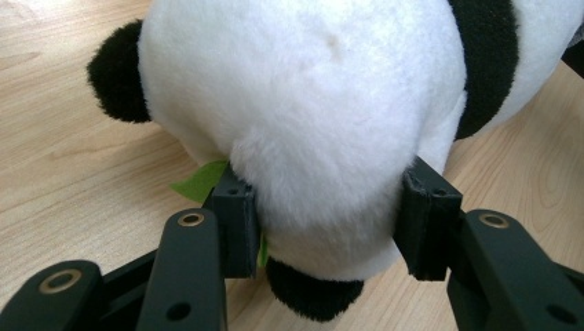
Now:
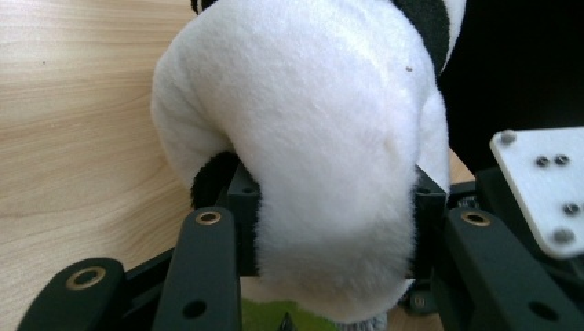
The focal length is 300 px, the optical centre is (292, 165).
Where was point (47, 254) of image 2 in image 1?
[128, 186]
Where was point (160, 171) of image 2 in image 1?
hidden
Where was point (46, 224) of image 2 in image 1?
[119, 157]
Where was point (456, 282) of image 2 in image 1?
on the gripper
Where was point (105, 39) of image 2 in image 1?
out of view
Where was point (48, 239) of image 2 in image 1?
[125, 171]
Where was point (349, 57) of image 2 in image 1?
out of view
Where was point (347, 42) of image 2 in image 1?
out of view
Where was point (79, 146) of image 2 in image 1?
hidden
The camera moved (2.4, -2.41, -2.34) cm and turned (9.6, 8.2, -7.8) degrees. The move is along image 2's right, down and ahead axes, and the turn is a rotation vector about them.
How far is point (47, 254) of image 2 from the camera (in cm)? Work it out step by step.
Match in image 1: (128, 186)
Lens distortion: small
With the camera's turn undone = (128, 186) rotated by (-9.6, -8.2, 7.8) degrees = (58, 213)
Parallax in y = 213 - 254 = -41 px
Pixels from centre = 213 - 165 = 48 px
Depth = (focal length · move down - pixels from centre · move ahead) / parallax = (300 · (-2.41) - 48 · (-2.34)) / (-41) = (-723 - (-112.32)) / (-41) = -610.68 / (-41) = 14.9 cm
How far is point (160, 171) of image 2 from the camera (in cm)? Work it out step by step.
Match in image 1: hidden, so can't triangulate
Estimated depth ≈ 20.3 cm
